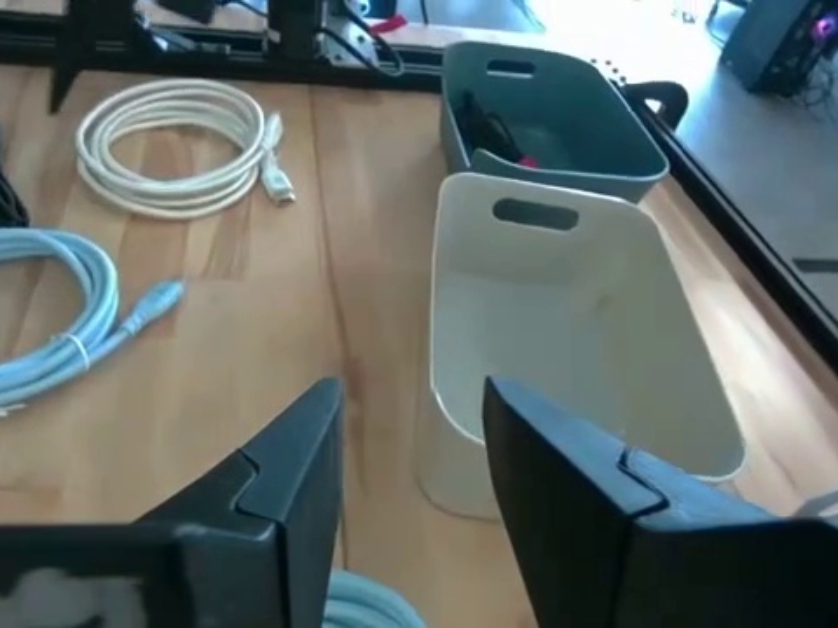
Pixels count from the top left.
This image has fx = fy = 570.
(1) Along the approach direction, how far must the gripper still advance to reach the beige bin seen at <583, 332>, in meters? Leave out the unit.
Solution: 0.266
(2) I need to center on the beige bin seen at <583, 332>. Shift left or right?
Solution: right
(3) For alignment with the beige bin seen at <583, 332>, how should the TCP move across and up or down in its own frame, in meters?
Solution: right by 0.135, down by 0.094
